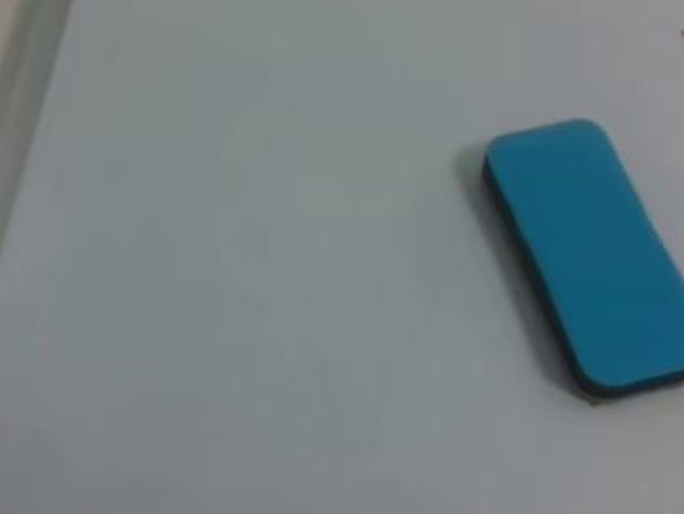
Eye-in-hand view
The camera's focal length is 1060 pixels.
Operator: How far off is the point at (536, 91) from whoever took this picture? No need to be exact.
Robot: About 36 centimeters.
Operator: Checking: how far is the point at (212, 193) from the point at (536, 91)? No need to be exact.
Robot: About 11 centimeters.
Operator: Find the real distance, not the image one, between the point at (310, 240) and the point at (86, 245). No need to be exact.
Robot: About 7 centimeters.
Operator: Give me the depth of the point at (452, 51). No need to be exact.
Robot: About 36 centimeters.
